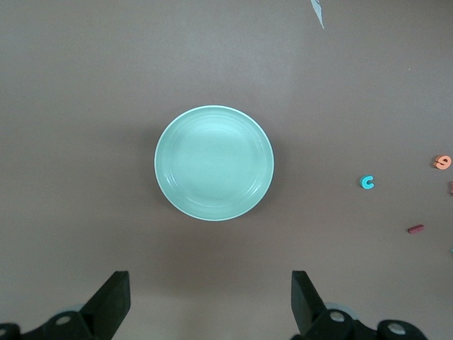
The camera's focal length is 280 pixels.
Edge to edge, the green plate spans 196 mm.
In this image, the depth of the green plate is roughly 470 mm.
